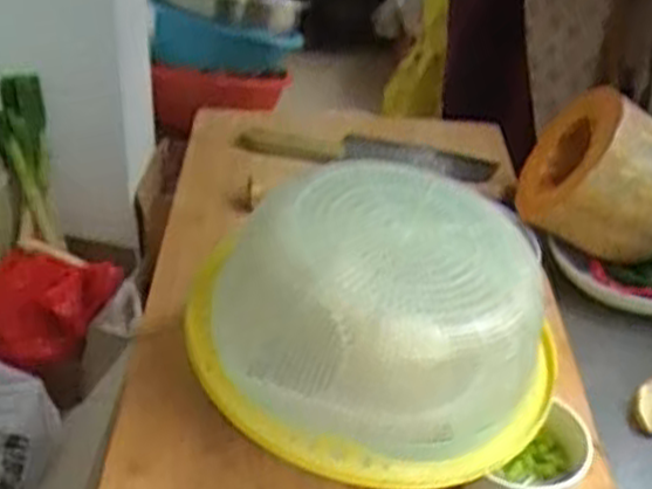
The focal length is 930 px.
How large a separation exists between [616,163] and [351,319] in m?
0.37

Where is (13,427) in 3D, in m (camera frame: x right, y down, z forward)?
(-0.565, 0.331, 1.676)

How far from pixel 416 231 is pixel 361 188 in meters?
0.06

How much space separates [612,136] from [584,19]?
442 mm

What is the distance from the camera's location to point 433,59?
1563 mm

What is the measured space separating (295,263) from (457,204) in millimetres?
143

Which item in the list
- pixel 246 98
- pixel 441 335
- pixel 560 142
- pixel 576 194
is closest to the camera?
pixel 441 335

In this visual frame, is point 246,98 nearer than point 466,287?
No

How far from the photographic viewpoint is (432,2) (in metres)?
1.60

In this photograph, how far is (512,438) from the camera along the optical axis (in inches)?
26.02

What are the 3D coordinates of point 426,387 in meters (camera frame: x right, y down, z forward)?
(0.068, 0.097, 0.626)

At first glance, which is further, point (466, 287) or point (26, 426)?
point (26, 426)

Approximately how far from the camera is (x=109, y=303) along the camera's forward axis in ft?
6.22

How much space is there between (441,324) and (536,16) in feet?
2.50

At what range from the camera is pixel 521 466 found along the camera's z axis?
68.9 cm

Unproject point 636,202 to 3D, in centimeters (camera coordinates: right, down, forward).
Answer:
(29.6, -4.0, 88.4)

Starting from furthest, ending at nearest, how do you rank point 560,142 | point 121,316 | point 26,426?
1. point 121,316
2. point 26,426
3. point 560,142

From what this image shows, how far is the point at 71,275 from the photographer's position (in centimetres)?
187.5

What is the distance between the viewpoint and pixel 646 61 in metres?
1.22

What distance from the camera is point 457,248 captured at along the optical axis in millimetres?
673

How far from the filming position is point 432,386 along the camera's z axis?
62.8 centimetres

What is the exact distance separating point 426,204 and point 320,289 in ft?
0.43

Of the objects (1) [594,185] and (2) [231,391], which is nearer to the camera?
(2) [231,391]
